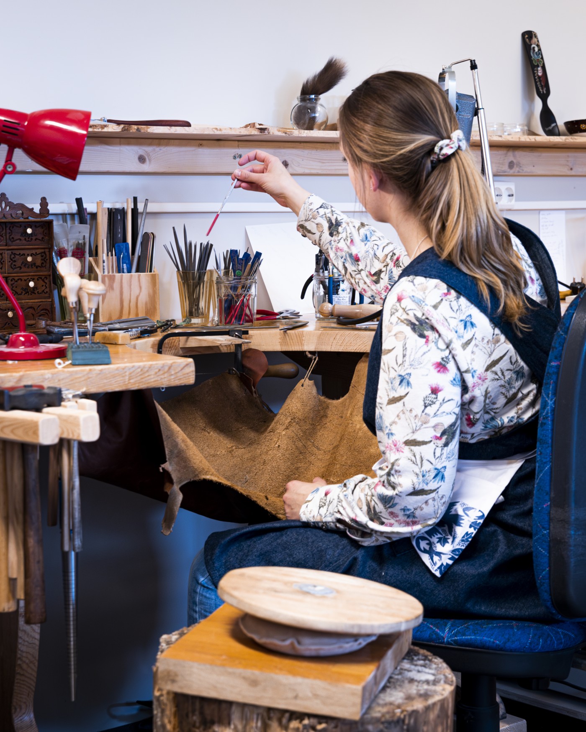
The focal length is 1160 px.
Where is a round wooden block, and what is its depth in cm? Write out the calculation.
Position in the image: (320, 600)
Edge pixels: (217, 585), (422, 615)
Apparent size = √((422 - 217)² + (615 - 585)²) = 207 px
Physical size ≈ 30.0 cm
Depth = focal length × physical size / apparent size = 1160 × 30.0 / 207 = 168.1 cm
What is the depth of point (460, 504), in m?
1.988
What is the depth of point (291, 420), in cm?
247.8
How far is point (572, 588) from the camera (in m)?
1.827
